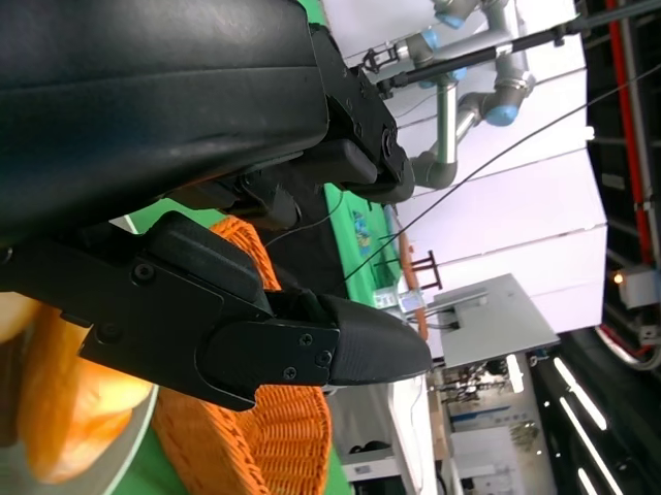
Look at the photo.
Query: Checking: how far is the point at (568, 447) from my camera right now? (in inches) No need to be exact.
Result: I'd say 197 in.
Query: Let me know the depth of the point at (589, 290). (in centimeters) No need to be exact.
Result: 211 cm or so.
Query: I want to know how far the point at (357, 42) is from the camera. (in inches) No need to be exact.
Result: 70 in from the camera.
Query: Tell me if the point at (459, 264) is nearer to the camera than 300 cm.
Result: Yes
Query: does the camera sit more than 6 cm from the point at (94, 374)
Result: Yes
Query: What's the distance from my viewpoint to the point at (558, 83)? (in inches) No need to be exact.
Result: Around 69 in.
